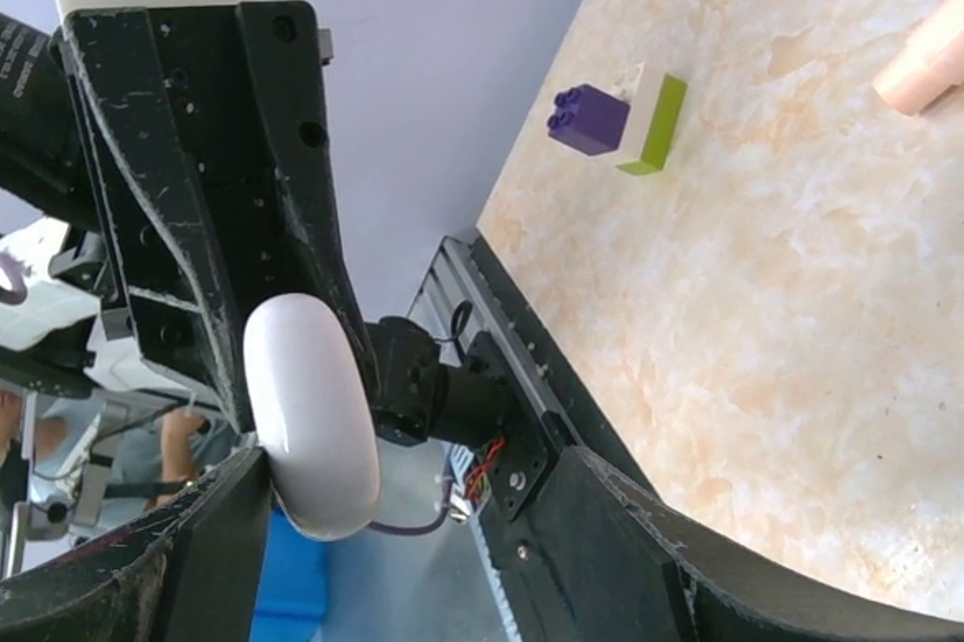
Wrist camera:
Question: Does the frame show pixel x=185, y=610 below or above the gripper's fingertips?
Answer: below

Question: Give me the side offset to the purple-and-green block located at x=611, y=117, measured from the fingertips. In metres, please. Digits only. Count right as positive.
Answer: 0.122

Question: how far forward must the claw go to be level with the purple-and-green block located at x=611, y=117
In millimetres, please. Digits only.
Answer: 352

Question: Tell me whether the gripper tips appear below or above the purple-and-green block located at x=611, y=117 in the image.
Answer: below

